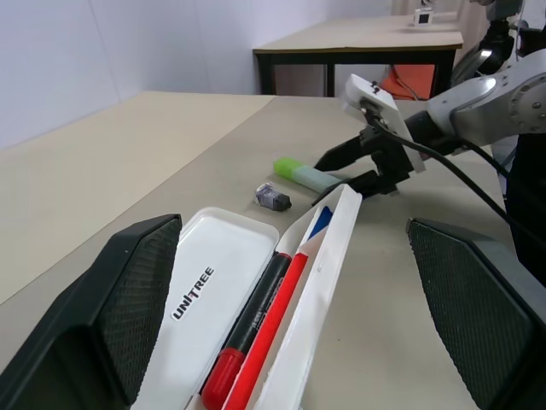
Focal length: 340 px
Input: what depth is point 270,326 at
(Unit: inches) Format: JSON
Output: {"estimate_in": 7.3}
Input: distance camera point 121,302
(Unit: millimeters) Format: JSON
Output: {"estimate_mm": 64}
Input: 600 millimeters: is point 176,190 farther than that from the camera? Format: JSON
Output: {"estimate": false}
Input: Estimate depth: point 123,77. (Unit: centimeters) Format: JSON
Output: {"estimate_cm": 75.3}
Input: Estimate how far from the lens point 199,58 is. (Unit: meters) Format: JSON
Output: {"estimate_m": 0.918}
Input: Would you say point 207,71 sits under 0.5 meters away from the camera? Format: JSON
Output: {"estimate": false}
